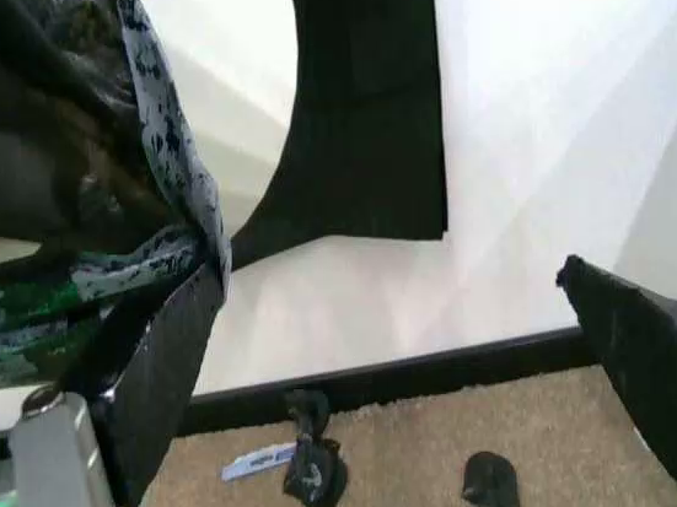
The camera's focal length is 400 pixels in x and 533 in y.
- Give me the range from the camera to the baseboard @ [426, 373]. I need it in cm. Round it.
- Maybe 56 cm.
- Tell me if pixel [640, 98] is beyond 80 cm from the camera.
- no
- Compute the depth of pixel [293, 178] in camera coordinates. I need it in cm. Round it.
- I'd say 44 cm.
